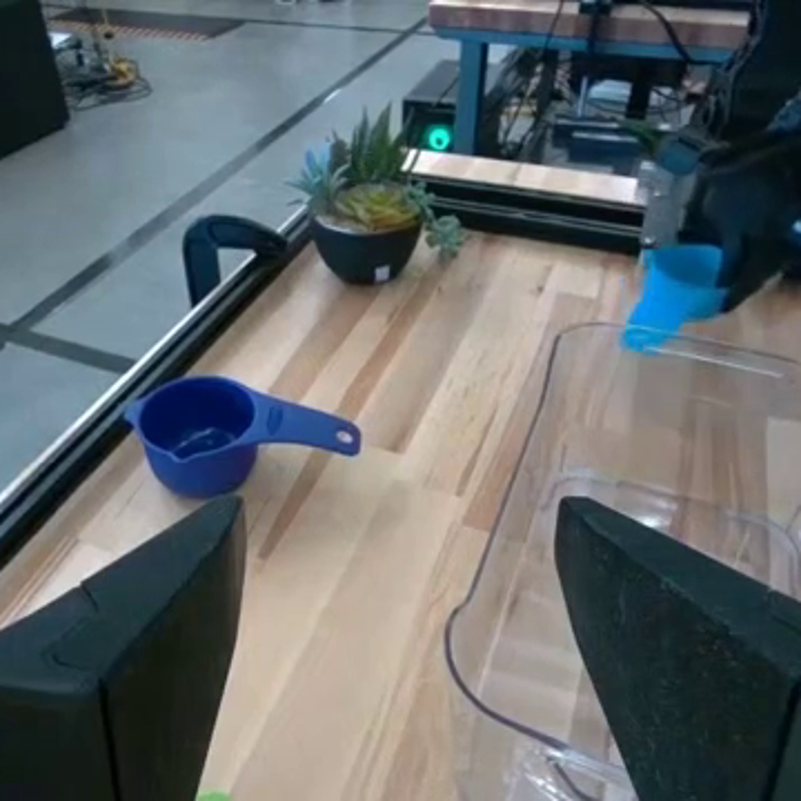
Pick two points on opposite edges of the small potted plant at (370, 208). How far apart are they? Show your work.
Physical size ~ 12.5 cm
Endpoints: (329, 141), (405, 264)
Size in the image = sqrt((405 - 329)**2 + (264 - 141)**2) = 145 px
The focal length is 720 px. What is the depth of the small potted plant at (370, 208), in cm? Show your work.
Distance = focal length * physical size / size in the image = 720 * 12.5 / 145 = 62.1 cm
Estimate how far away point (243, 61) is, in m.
4.540
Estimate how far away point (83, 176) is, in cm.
318.2
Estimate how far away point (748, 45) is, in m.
0.558
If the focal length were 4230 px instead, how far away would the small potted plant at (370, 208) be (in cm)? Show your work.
Distance = focal length * physical size / size in the image = 4230 * 12.5 / 145 = 364.7 cm
